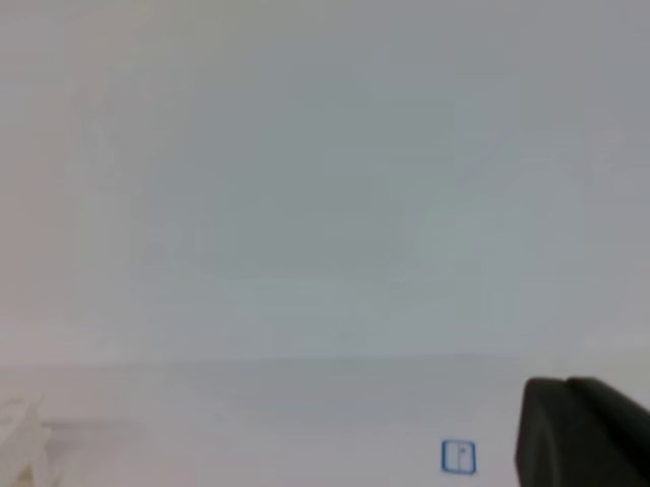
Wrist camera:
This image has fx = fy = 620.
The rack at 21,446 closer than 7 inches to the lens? No
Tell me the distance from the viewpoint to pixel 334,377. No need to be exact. 23 inches
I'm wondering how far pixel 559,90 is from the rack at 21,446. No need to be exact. 20 inches
